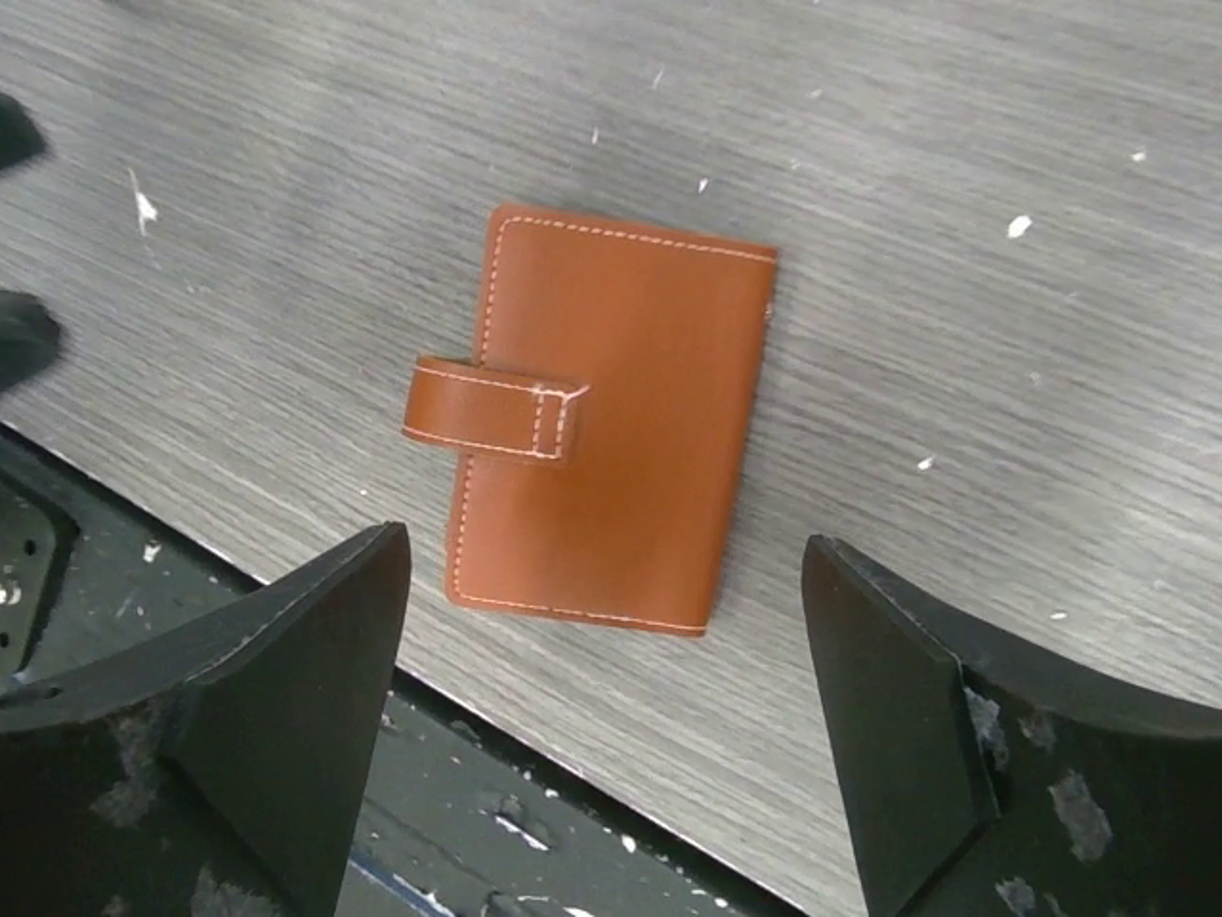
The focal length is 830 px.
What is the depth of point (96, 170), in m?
0.290
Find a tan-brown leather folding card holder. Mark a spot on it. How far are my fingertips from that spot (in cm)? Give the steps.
Where the fingertips would meet: pixel (596, 555), depth ≈ 14.9 cm
Tan-brown leather folding card holder: pixel (589, 415), depth ≈ 21.1 cm
Ahead = object depth - fingertip depth = 21.1 - 14.9 = 6.2 cm
Right of the fingertips ≈ -0.3 cm
Down from the fingertips ≈ -2.9 cm
Distance = sqrt(ahead^2 + right^2 + down^2) = sqrt(6.2^2 + (-0.3)^2 + (-2.9)^2) = 6.9 cm
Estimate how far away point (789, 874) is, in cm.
23.2
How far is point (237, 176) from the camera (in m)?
0.272
